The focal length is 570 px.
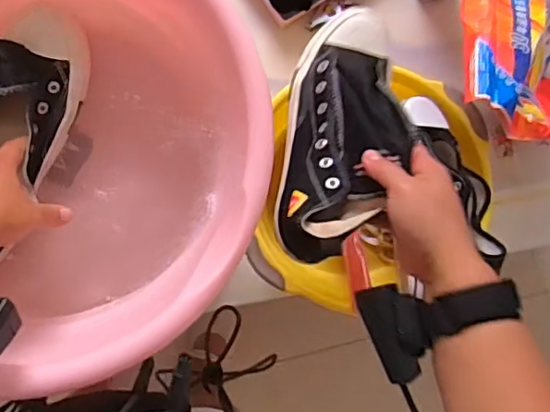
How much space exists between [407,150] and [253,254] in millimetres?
278

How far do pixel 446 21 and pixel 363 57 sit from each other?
1.291ft

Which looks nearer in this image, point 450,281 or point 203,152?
point 450,281

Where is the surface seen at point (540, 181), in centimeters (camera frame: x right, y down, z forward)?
(39.0, -4.5, 91.1)

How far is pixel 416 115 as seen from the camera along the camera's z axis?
743 millimetres

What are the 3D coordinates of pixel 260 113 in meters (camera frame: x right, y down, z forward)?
(-0.013, -0.075, 0.451)

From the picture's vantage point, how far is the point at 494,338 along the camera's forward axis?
0.43 metres

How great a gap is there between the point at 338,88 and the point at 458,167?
0.21 m

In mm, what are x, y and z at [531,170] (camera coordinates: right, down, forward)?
(378, -61, 907)

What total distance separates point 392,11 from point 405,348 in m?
0.60

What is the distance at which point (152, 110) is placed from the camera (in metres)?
0.53

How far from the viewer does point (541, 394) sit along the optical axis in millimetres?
411

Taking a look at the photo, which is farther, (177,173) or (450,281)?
(177,173)

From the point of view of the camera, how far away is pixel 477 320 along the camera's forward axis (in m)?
0.45

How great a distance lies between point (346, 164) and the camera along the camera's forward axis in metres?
0.53

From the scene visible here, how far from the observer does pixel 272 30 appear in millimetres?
842

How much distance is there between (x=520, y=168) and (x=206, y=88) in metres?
0.59

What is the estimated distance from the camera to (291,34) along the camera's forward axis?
2.745ft

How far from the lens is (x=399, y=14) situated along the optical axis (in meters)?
0.89

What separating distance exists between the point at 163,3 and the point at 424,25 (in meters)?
0.55
